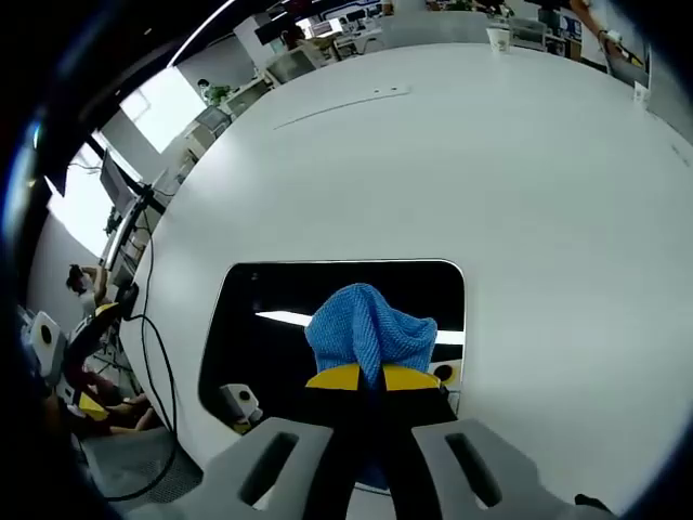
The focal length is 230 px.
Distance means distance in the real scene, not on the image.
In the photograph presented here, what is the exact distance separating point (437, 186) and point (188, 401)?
1.128 feet

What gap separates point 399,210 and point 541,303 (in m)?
0.135

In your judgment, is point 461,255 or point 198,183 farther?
point 198,183

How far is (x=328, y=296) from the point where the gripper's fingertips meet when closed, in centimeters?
5.9

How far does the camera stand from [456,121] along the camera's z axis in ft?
0.750

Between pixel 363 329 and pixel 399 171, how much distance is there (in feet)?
0.543

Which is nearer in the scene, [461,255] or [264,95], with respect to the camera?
[461,255]

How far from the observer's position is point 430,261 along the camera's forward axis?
150 millimetres

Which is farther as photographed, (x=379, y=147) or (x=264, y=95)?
(x=264, y=95)

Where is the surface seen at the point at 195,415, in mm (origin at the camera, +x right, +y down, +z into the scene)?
(-175, 163, 156)

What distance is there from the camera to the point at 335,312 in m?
0.121

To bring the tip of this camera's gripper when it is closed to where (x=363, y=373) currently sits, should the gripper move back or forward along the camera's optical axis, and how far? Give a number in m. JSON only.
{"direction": "back", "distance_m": 0.031}

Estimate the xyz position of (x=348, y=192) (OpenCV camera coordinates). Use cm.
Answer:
(-1.1, -7.2, 22.2)

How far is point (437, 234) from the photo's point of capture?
0.538ft

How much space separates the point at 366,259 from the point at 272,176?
8.80 inches

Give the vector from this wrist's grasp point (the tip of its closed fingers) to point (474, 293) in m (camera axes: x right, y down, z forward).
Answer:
(0.064, -0.037, 0.006)

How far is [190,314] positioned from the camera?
227 mm

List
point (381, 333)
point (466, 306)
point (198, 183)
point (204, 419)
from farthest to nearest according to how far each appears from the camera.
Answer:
1. point (198, 183)
2. point (204, 419)
3. point (466, 306)
4. point (381, 333)

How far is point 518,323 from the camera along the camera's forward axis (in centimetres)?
11.4

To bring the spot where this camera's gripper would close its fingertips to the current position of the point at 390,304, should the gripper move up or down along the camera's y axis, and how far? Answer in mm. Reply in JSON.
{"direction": "up", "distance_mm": 29}

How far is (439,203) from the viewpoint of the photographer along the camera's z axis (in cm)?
17.8

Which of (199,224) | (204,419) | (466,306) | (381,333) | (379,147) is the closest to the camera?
(381,333)

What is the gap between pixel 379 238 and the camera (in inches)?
7.10

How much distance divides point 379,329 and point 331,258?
0.295 feet

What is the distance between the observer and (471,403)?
102mm

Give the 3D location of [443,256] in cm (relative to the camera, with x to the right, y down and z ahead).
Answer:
(6.0, -0.5, 15.3)

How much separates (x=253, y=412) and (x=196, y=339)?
12.5 centimetres
